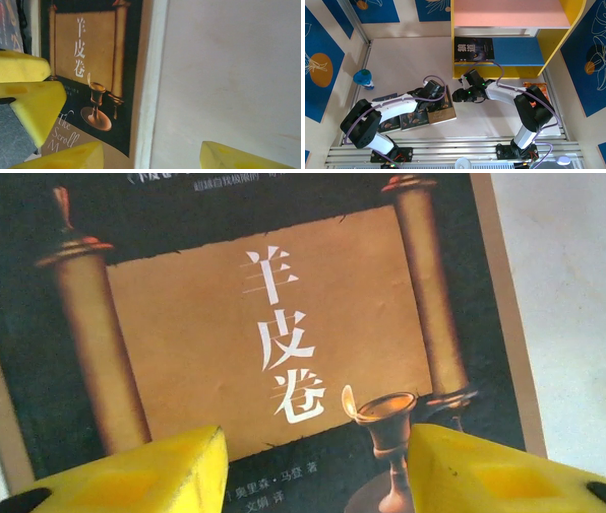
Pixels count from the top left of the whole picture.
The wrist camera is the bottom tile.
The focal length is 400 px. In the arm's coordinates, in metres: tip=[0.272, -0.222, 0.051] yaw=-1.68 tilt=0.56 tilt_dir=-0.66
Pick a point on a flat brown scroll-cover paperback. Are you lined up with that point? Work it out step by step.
Flat brown scroll-cover paperback: at (280, 307)
Spot straight below the gripper: (297, 424)
Error right in the picture ≈ -0.005 m
Error up in the picture ≈ 0.033 m
Picture right, in the arm's axes = (cos(yaw), sin(yaw)) = (cos(-1.68), sin(-1.68)) = (-0.109, -0.994)
Picture up, in the arm's axes = (-sin(yaw), cos(yaw)) = (0.994, -0.109)
Move = error right * picture right + error up * picture up = -0.005 * (-0.109, -0.994) + 0.033 * (0.994, -0.109) = (0.033, 0.001) m
Goal = tip + move = (0.272, -0.222) + (0.033, 0.001) = (0.305, -0.221) m
Distance to move = sqrt(0.033^2 + 0.001^2) = 0.033 m
Lined up (within 0.02 m)? 0.033 >= 0.02, so no
